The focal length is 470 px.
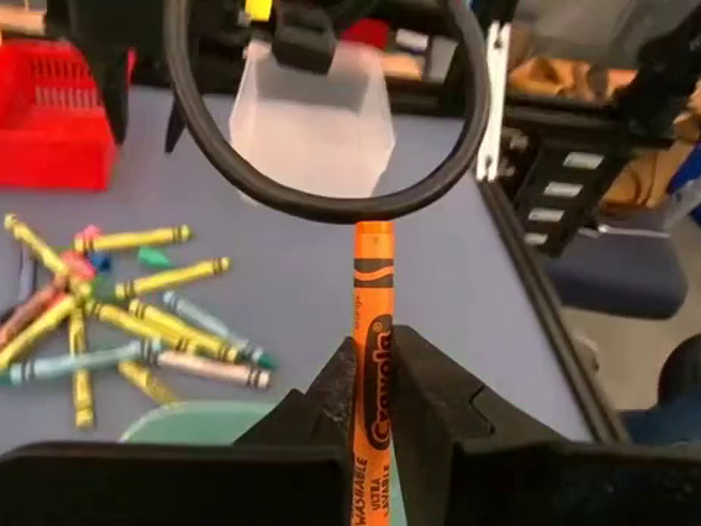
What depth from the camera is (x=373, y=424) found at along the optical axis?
0.090m

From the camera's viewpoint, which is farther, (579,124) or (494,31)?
(579,124)

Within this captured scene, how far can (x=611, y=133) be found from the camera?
1.912ft

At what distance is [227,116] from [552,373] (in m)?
0.371

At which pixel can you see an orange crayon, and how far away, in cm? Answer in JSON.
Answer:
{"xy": [370, 344], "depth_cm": 9.2}

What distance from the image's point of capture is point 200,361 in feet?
0.877

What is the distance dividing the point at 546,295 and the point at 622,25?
2934 mm

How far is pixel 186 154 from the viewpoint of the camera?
1.369 feet

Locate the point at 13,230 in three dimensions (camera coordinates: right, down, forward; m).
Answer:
(-0.227, -0.022, 0.298)

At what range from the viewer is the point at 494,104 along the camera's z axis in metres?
0.487

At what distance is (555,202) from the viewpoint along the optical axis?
630 millimetres

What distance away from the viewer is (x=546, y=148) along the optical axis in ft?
1.869

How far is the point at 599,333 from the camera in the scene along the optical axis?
1398 millimetres

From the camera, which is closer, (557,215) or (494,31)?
(494,31)

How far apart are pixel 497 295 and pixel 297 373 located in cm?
17.2

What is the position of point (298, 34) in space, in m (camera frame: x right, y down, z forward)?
(-0.026, -0.111, 0.228)

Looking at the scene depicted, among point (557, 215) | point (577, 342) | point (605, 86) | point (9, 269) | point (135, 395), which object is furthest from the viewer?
point (605, 86)

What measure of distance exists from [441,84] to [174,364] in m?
0.448
